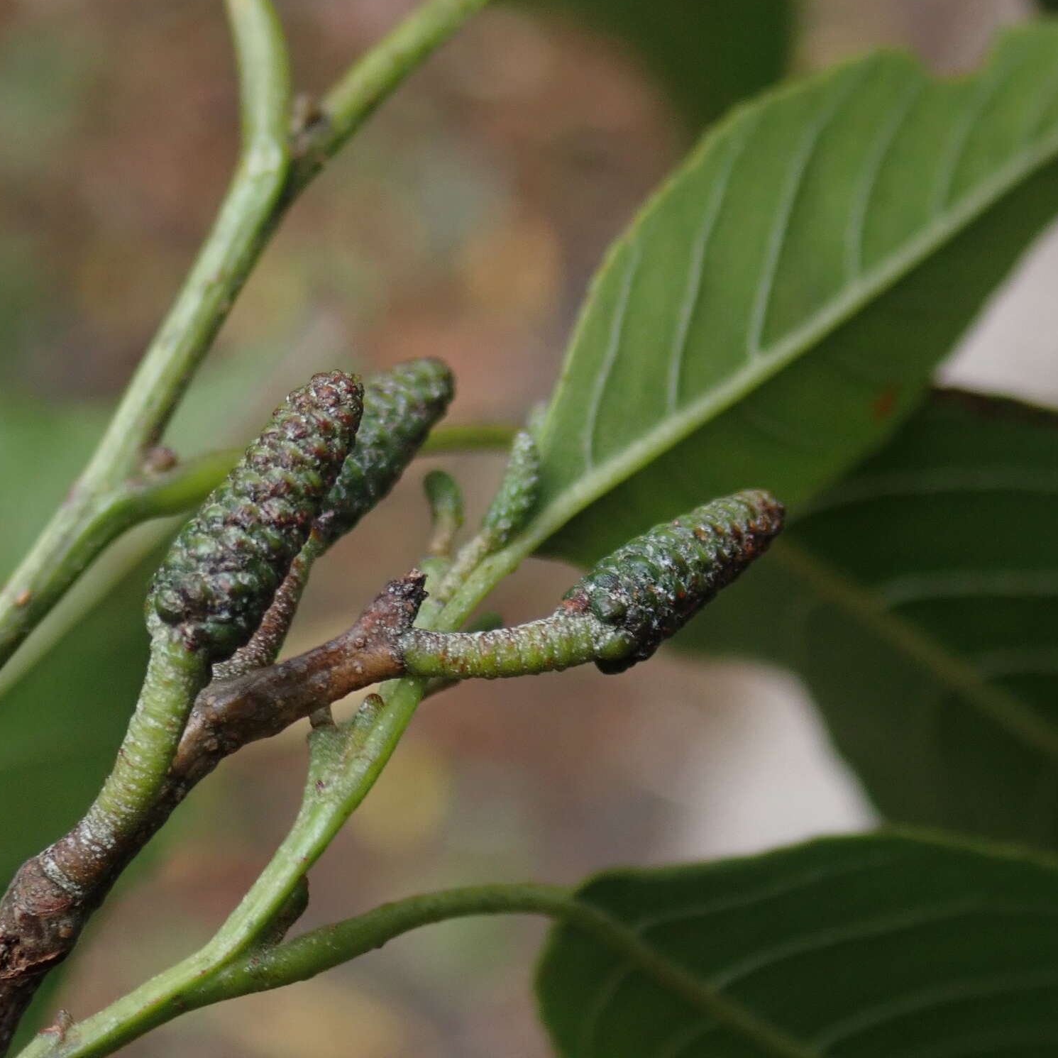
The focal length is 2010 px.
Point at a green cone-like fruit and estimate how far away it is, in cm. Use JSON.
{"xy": [256, 519], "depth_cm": 11.6}
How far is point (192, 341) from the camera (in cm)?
15.5
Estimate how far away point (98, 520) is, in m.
0.149
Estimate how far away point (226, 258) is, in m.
0.157
